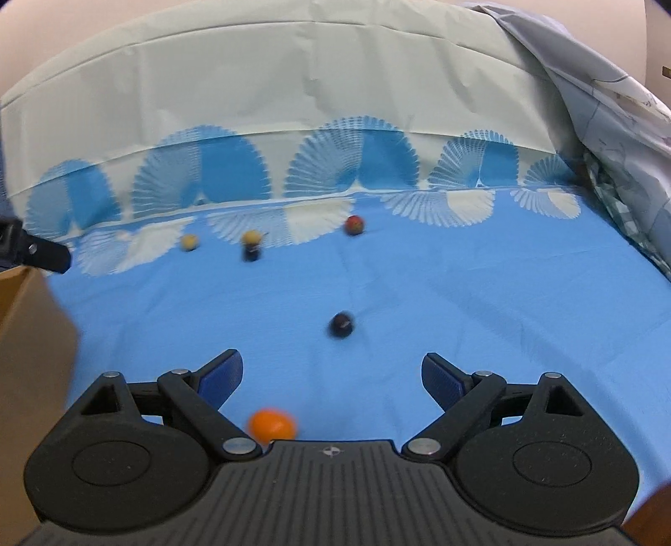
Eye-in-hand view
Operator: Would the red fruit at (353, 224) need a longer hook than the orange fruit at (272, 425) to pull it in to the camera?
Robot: Yes
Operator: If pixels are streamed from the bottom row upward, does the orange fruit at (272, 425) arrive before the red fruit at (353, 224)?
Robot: Yes
